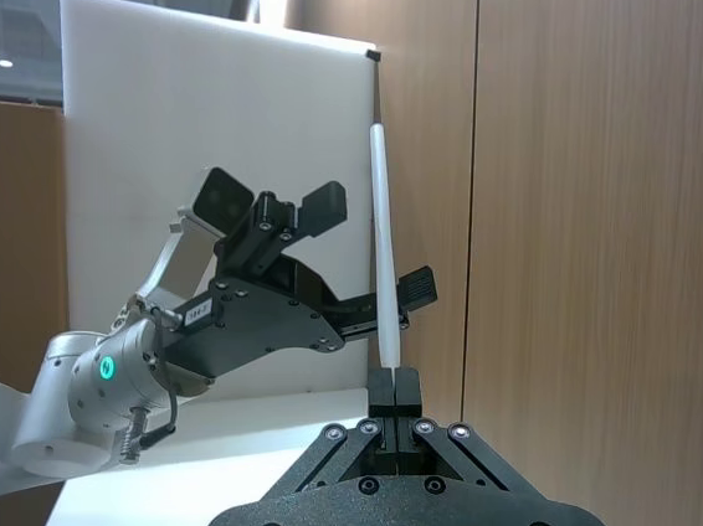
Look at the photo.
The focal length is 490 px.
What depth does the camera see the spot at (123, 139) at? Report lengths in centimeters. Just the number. 80.6
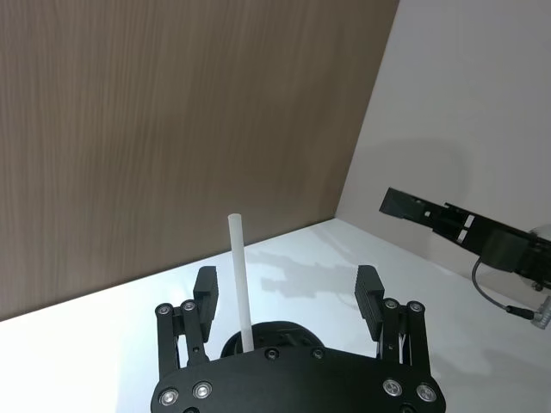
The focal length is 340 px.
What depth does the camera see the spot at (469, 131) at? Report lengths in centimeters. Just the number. 66.5
